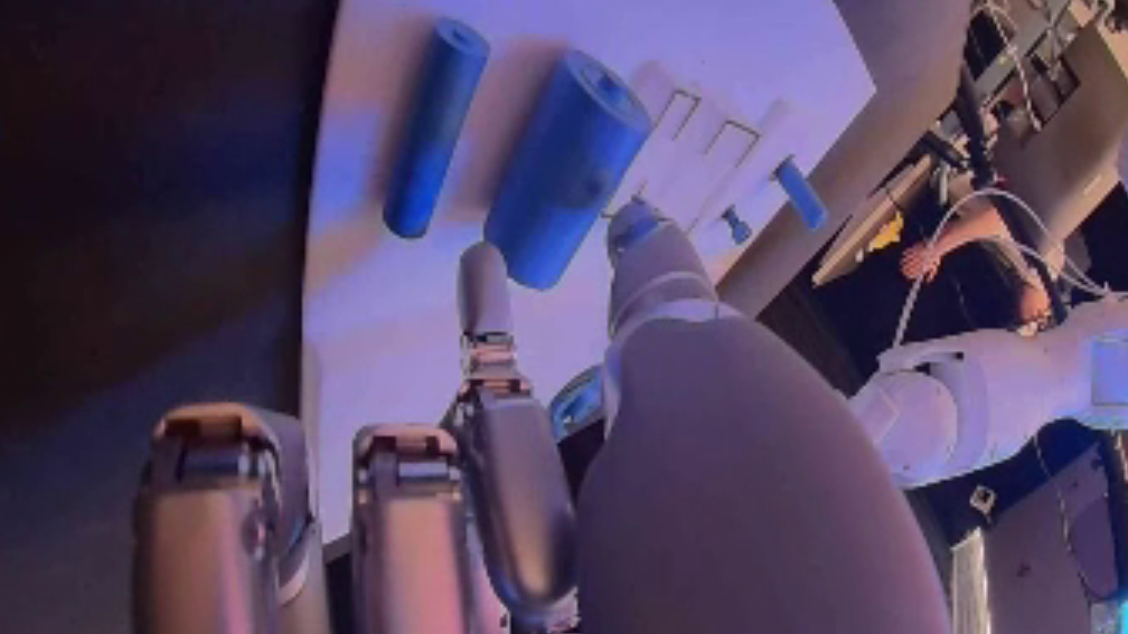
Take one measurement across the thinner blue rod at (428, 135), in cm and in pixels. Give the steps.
Physical span ≈ 4.7 cm
Opposite edges: (396, 230), (465, 26)
Span in the image = √((465 - 396)² + (230 - 26)²) = 215 px
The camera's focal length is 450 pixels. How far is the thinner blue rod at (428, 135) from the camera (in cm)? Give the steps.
Depth = focal length · physical span / span in the image = 450 · 4.7 / 215 = 9.8 cm
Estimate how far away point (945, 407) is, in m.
0.333
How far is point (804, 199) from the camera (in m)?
0.260
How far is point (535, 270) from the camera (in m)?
0.144
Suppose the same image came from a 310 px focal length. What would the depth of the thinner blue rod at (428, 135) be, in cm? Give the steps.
Depth = focal length · physical span / span in the image = 310 · 4.7 / 215 = 6.8 cm
